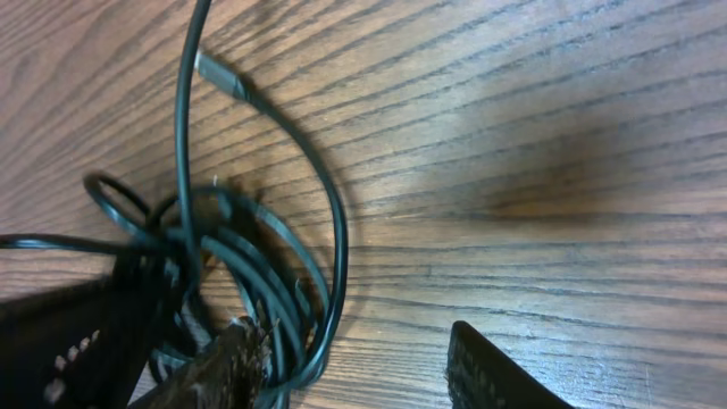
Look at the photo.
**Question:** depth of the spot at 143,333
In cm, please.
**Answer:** 16.5 centimetres

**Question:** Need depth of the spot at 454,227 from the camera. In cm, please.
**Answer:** 13.0 centimetres

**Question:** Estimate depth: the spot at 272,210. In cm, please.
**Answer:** 16.3 centimetres

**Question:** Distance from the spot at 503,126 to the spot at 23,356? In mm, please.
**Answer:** 174 millimetres

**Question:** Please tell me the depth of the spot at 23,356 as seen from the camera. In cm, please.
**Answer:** 12.1 centimetres

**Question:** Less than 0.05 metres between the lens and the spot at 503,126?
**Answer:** no

